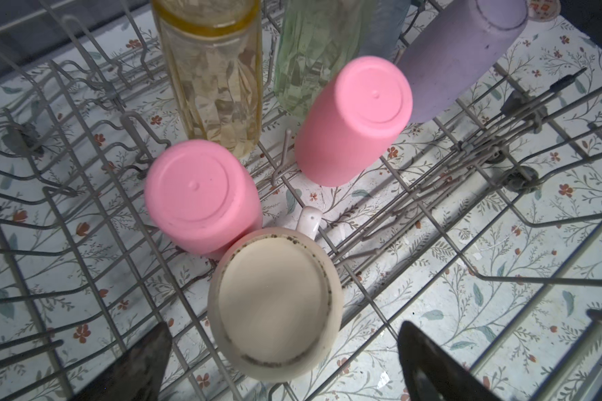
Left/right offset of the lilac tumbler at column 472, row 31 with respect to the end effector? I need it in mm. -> Right: 153mm.
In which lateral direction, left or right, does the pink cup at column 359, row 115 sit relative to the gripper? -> Right.
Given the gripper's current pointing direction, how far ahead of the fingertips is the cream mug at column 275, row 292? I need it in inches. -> 1.4in.
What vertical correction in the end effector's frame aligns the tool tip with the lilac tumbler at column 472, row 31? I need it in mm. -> Up: 121mm.
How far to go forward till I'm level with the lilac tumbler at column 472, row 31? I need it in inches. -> 6.2in.
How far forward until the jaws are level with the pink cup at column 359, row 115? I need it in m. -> 0.103m.
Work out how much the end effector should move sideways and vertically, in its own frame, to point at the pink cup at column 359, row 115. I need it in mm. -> Right: 54mm, up: 68mm.
